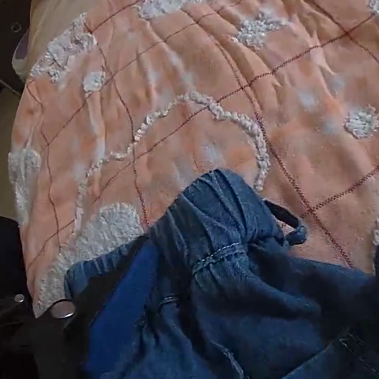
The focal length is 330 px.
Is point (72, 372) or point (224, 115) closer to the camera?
point (72, 372)

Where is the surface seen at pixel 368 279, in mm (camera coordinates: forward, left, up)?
(90, -54, -30)

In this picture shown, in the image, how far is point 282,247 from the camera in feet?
0.345

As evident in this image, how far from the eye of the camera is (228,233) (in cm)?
10.4

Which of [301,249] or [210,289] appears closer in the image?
[210,289]

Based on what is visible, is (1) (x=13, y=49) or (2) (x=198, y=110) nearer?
(2) (x=198, y=110)

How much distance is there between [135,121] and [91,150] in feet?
0.121

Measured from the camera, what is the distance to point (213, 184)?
0.116 m

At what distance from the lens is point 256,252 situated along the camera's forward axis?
10.2cm

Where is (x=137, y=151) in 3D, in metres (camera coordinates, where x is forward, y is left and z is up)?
(0.197, 0.032, 0.022)

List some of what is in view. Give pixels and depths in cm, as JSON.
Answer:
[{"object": "pants", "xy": [237, 341], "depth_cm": 9.6}]

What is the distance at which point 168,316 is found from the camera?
10.6cm

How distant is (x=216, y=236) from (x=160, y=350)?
44mm

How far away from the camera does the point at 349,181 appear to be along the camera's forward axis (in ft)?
0.447

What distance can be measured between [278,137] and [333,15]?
0.091 metres

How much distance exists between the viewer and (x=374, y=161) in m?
0.133

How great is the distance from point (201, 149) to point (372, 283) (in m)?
0.112

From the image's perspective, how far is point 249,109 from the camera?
17.1 cm
